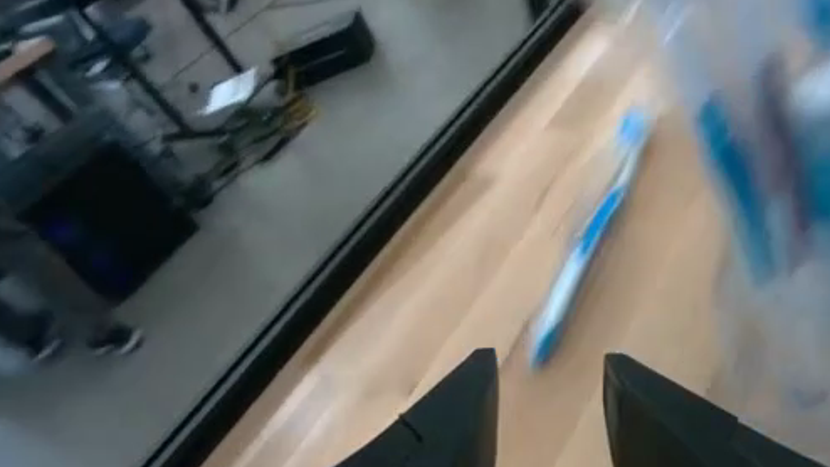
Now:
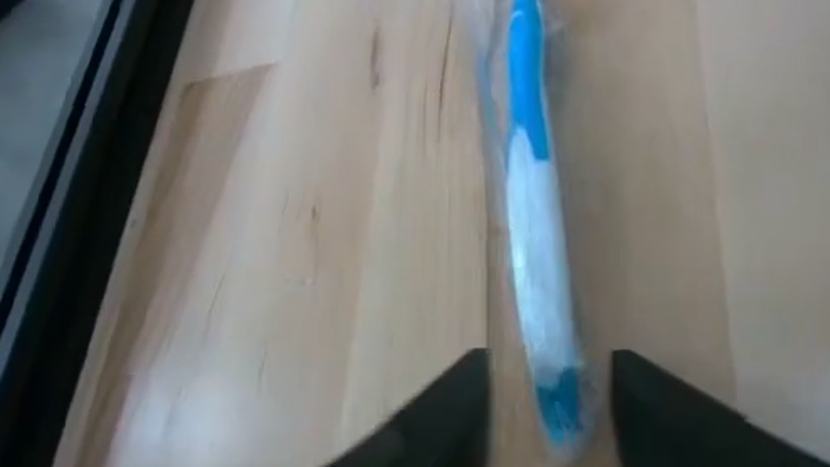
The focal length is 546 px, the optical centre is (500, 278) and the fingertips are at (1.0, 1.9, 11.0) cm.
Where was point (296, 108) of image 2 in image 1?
[496, 204]
